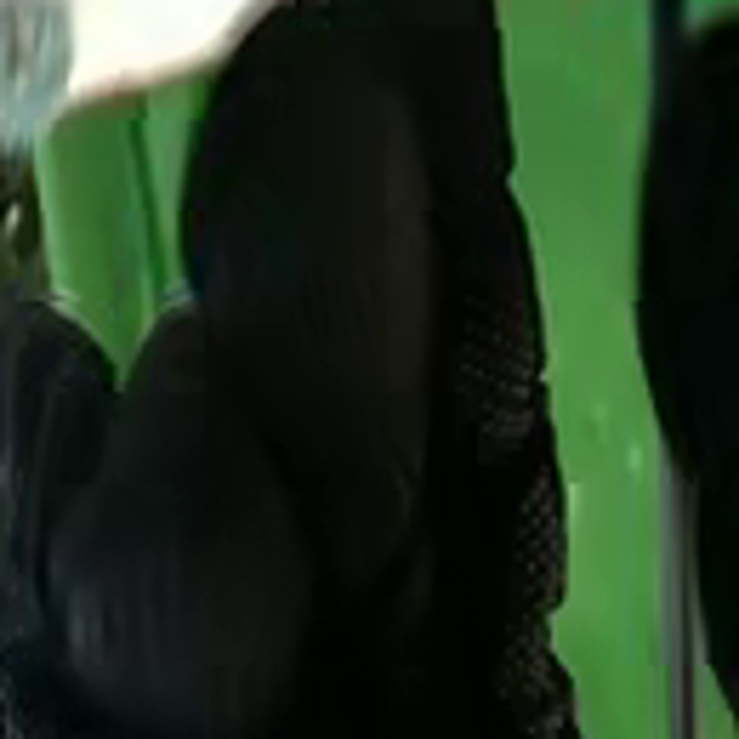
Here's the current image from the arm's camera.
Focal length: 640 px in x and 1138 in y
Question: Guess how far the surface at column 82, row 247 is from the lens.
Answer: Around 1.36 metres

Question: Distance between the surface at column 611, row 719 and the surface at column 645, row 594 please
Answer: Around 0.17 metres

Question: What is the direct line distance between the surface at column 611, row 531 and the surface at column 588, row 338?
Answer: Around 0.22 metres

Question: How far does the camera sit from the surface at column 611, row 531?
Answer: Around 1.31 metres

